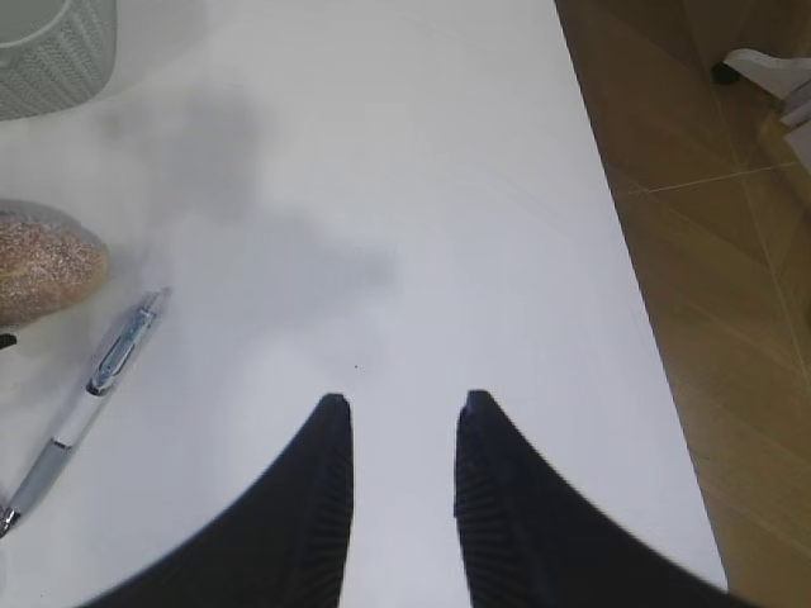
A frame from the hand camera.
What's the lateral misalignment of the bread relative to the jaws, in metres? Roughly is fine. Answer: 0.18m left
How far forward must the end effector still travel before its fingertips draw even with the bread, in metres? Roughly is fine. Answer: 0.20m
